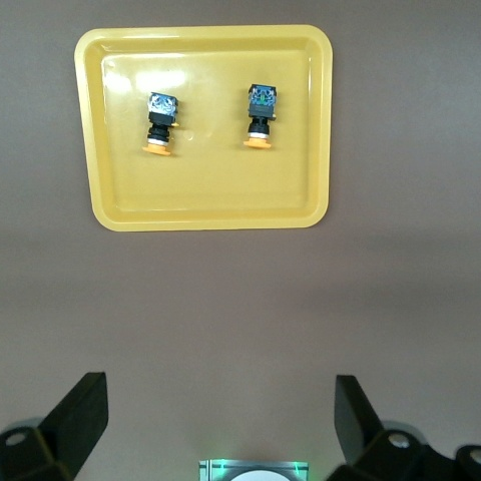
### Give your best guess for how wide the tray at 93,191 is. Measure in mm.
336

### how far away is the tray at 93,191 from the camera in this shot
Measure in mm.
542

